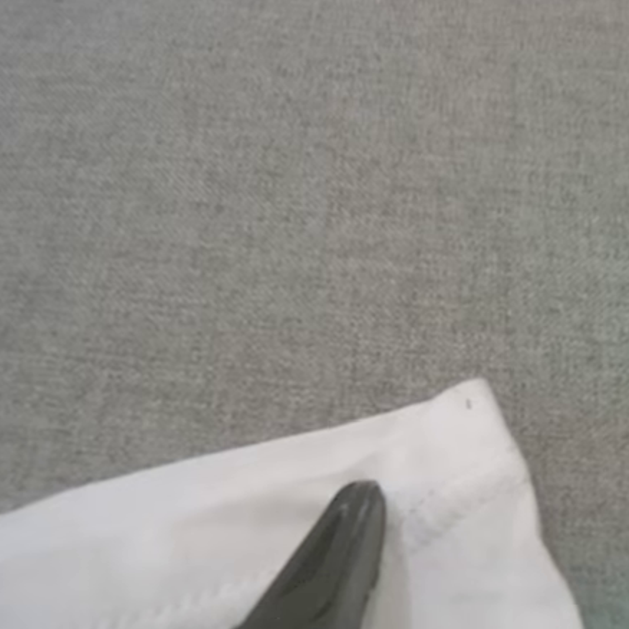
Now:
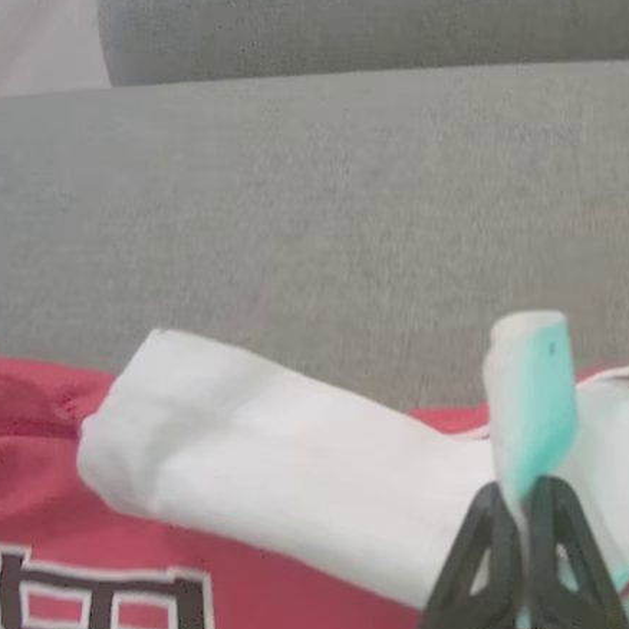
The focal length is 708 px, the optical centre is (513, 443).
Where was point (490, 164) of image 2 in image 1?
[403, 236]
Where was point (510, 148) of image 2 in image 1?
[449, 187]
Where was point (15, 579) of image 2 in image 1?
out of view
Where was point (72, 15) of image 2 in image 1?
out of view
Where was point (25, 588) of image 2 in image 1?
out of view
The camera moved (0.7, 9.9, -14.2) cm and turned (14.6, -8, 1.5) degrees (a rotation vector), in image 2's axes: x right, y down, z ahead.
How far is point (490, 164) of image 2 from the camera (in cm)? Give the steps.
Same point in image 1: (403, 236)
Lens distortion: small
With the camera's turn undone = (403, 236) rotated by (-14.6, 8, -1.5) degrees = (503, 425)
Parallax in y = 425 − 164 = 261 px
Pixels from centre = 425 − 443 = -18 px
Depth = (focal length × move down − pixels from centre × move ahead) ÷ parallax = (708 × 9.9 − (-18) × (-14.2)) ÷ 261 = (7009.2 − 255.6) ÷ 261 = 6753.6 ÷ 261 = 25.9 cm
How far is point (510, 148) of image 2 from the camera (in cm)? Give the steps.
Same point in image 1: (449, 187)
Lens distortion: small
With the camera's turn undone = (449, 187) rotated by (-14.6, 8, -1.5) degrees = (545, 379)
Parallax in y = 379 − 148 = 231 px
Pixels from centre = 379 − 443 = -64 px
Depth = (focal length × move down − pixels from centre × move ahead) ÷ parallax = (708 × 9.9 − (-64) × (-14.2)) ÷ 231 = (7009.2 − 908.8) ÷ 231 = 6100.4 ÷ 231 = 26.4 cm
